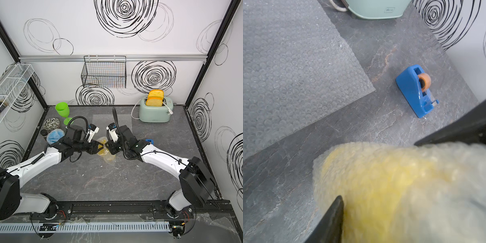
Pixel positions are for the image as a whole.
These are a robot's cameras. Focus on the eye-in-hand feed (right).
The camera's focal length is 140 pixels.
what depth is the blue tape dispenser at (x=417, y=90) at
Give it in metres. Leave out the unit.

0.322

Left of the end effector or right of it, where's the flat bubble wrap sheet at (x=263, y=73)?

left

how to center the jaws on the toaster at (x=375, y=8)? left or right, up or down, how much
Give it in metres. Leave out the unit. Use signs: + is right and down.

(0.007, -0.173)

